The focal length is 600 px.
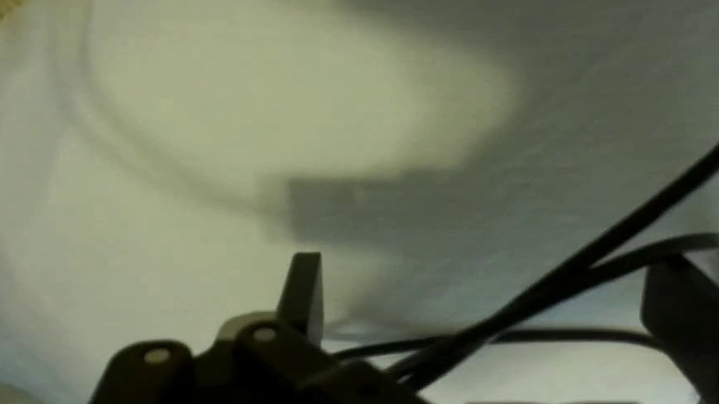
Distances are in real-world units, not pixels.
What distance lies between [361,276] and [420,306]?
2.8 centimetres

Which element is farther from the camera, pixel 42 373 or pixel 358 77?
pixel 42 373

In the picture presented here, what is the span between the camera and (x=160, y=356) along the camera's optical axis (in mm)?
107

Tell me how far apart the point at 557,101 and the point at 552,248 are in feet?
0.193

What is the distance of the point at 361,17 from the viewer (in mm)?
187

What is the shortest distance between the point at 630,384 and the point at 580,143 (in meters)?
0.130

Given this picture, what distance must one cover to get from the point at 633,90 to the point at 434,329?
0.396 ft

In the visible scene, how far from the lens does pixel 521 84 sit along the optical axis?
190 mm

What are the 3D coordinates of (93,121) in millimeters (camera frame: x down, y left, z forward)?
(-29, 97, 222)

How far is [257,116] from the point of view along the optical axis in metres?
0.207

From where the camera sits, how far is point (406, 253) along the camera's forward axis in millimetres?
228

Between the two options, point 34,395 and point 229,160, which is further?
point 34,395

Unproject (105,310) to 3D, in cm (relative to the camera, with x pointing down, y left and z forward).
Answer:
(4.7, 10.9, 26.1)

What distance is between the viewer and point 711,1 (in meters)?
0.171

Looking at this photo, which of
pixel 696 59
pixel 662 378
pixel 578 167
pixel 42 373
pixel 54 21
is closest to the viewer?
pixel 696 59

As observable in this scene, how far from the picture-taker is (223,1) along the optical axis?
0.637 feet

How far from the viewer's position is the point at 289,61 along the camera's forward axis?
197 mm
